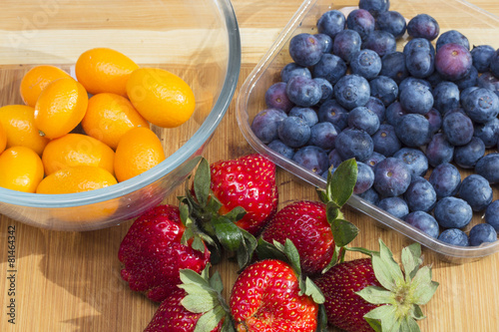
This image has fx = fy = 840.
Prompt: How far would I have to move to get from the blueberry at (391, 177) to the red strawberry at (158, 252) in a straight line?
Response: 10.0 centimeters

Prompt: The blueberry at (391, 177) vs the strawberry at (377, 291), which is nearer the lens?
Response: the strawberry

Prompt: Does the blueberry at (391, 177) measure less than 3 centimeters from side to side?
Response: yes

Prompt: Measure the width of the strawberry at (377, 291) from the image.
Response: 3.2 centimeters

